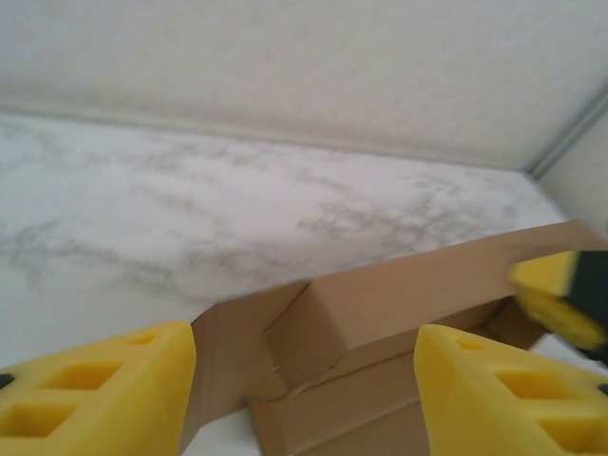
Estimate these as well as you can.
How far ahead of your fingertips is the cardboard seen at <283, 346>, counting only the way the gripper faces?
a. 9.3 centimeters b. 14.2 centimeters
a
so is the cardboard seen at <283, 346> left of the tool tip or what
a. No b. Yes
b
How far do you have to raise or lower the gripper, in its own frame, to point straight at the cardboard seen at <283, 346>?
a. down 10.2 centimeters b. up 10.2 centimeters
a
